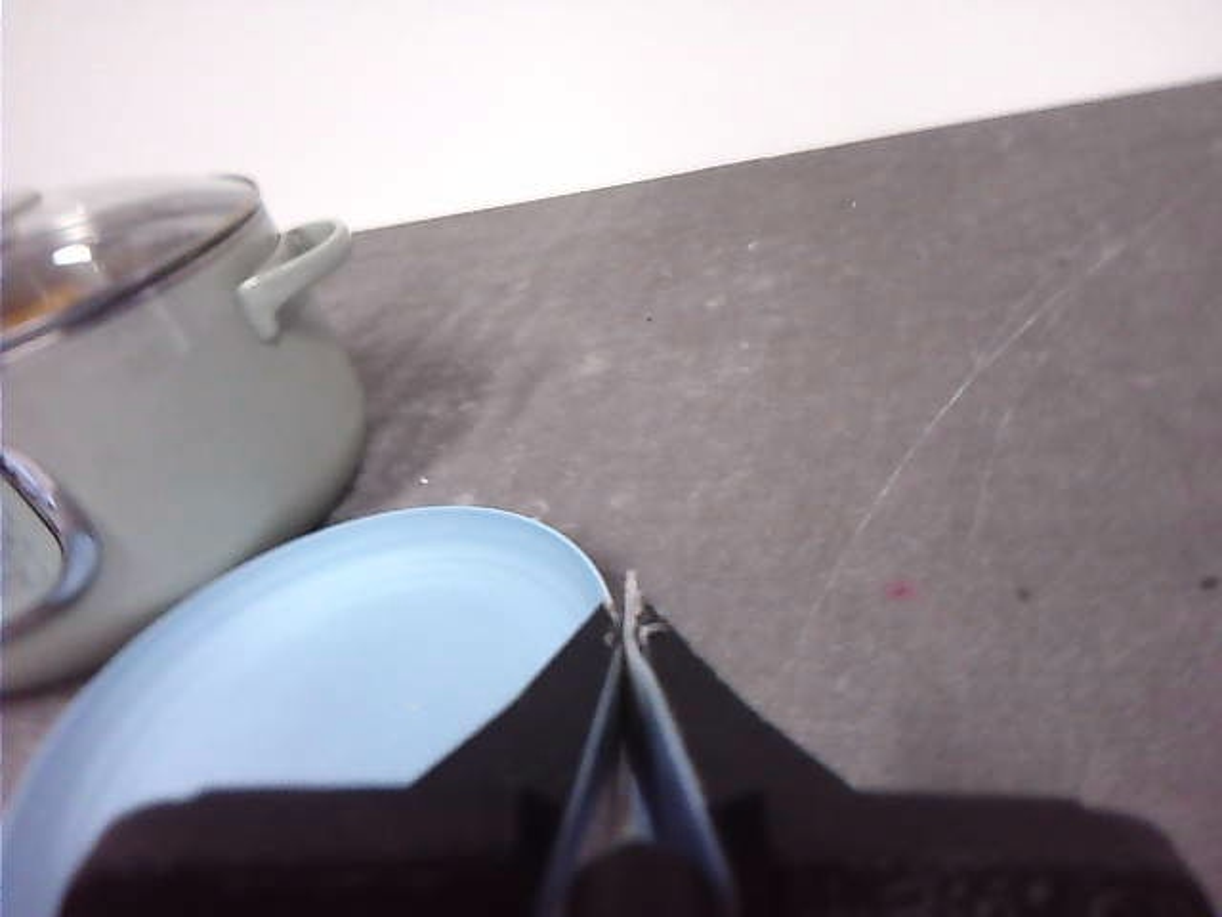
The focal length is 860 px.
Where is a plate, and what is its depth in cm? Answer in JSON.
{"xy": [354, 650], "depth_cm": 32.3}
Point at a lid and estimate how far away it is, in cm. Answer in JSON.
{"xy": [83, 247], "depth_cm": 45.9}
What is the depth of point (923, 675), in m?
0.26
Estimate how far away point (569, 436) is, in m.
0.43
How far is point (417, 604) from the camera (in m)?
0.34
